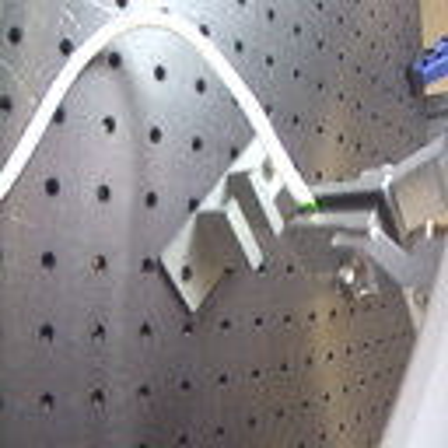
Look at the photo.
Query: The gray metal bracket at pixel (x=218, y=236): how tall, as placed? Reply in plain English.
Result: The gray metal bracket at pixel (x=218, y=236) rises 1.2 inches from the table.
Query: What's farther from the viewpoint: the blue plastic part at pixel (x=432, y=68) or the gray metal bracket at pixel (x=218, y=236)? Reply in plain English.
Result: Seen from the camera, of the blue plastic part at pixel (x=432, y=68) and the gray metal bracket at pixel (x=218, y=236) the further one is the blue plastic part.
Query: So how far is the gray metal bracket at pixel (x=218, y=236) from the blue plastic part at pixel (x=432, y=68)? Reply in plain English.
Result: The actual distance between the gray metal bracket at pixel (x=218, y=236) and the blue plastic part at pixel (x=432, y=68) is close to 11.2 inches.
